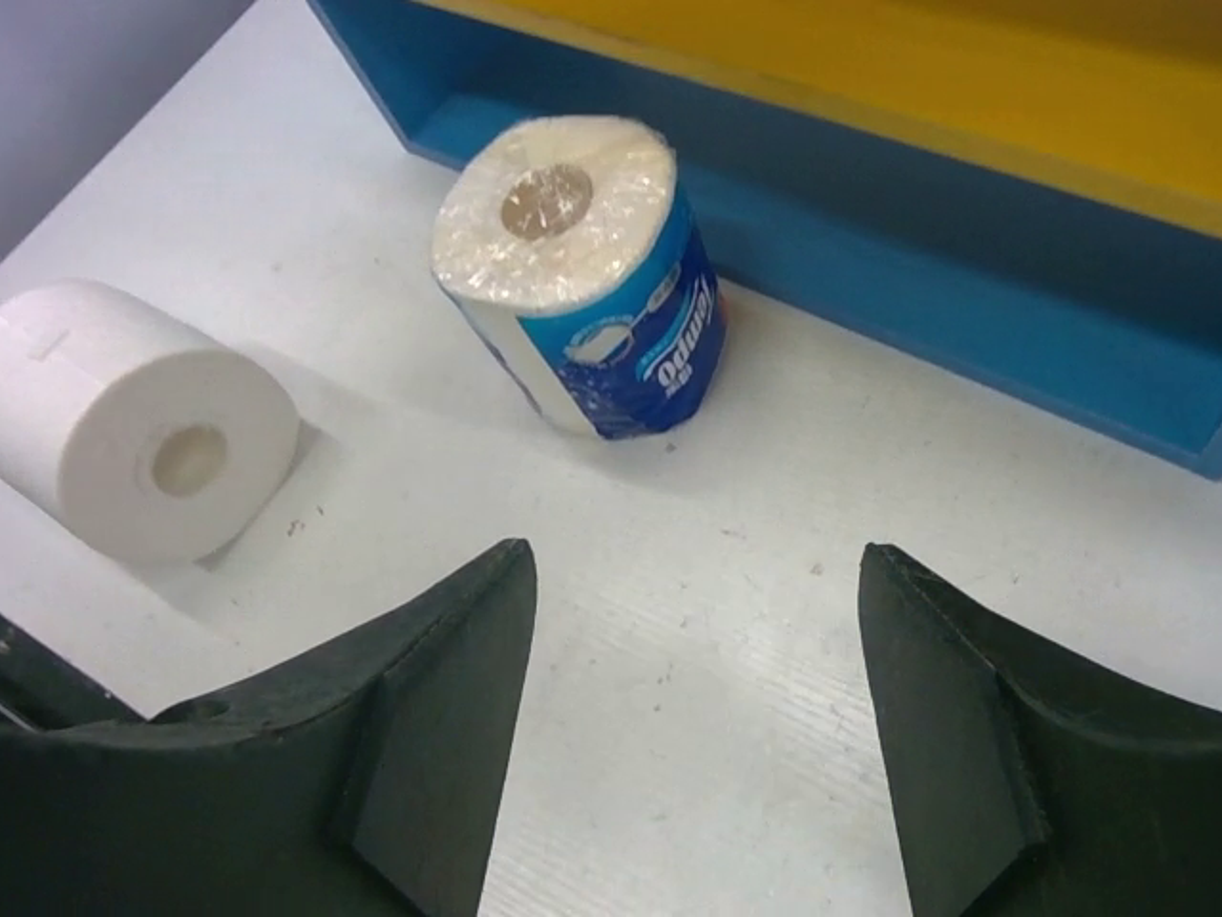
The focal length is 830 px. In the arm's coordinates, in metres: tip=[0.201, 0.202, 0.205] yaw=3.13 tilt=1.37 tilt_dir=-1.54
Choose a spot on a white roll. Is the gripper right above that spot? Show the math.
White roll: at (107, 409)
Spot straight below the gripper: (813, 745)
Error right in the picture ≈ -0.279 m
Error up in the picture ≈ 0.129 m
Picture right, in the arm's axes = (cos(yaw), sin(yaw)) = (cos(3.13), sin(3.13)) = (-1.000, 0.012)
Picture up, in the arm's axes = (-sin(yaw), cos(yaw)) = (-0.012, -1.000)
Move = error right * picture right + error up * picture up = -0.279 * (-1.000, 0.012) + 0.129 * (-0.012, -1.000) = (0.277, -0.132) m
Goal = tip + move = (0.201, 0.202) + (0.277, -0.132) = (0.478, 0.070) m
Distance to move = sqrt(0.277^2 + (-0.132)^2) = 0.307 m
Lined up (within 0.02 m)? 0.307 >= 0.02, so no
